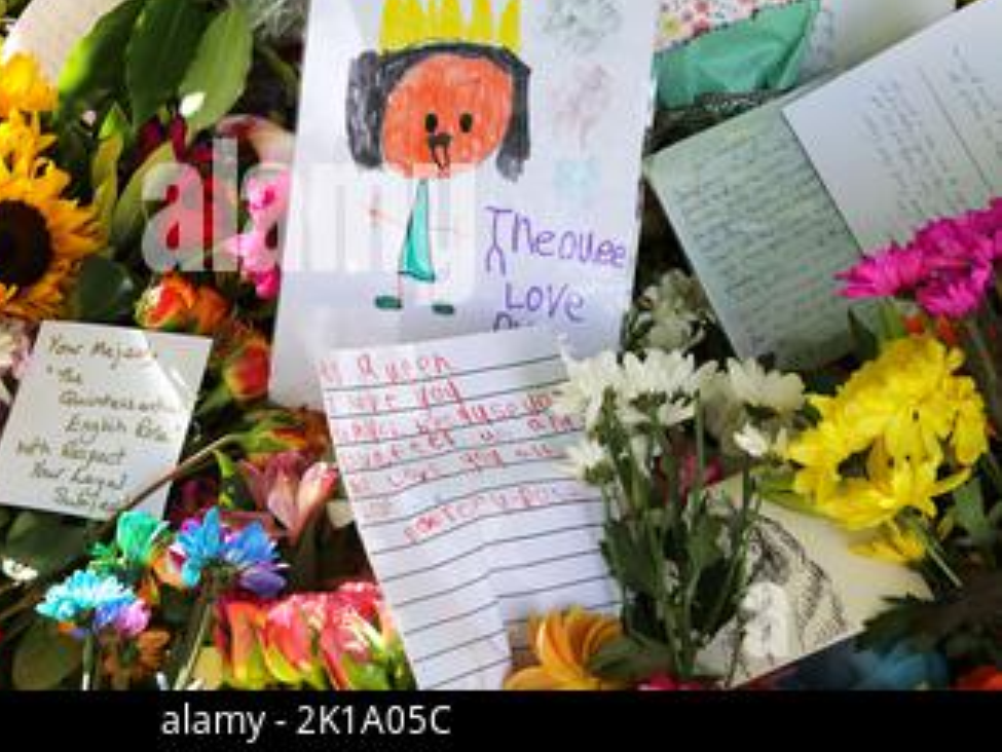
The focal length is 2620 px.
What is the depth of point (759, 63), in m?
1.691
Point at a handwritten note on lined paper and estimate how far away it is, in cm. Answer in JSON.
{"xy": [467, 494], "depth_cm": 150.5}
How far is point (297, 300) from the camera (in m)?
1.640
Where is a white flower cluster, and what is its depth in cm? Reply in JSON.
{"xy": [676, 402], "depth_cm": 147.2}
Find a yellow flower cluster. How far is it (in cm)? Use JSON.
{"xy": [892, 442], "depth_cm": 138.8}
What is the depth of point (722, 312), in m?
1.638
